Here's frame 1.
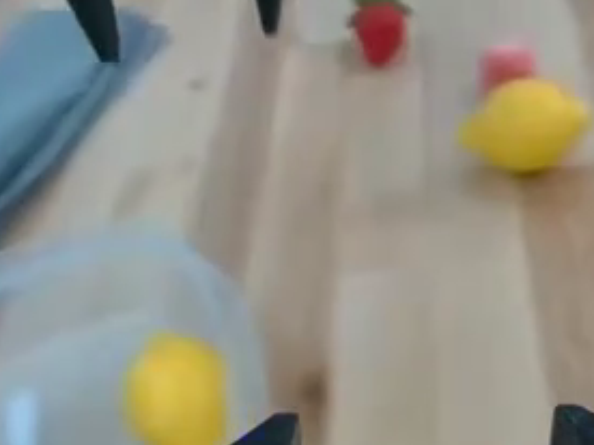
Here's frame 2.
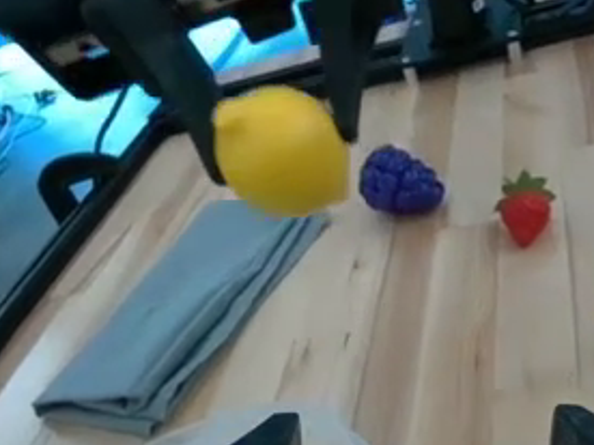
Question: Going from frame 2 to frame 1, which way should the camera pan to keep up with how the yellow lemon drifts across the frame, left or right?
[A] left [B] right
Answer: B

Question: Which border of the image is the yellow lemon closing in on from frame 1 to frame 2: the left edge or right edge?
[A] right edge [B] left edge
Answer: B

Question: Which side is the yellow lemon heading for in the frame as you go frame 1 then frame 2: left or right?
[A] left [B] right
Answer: A

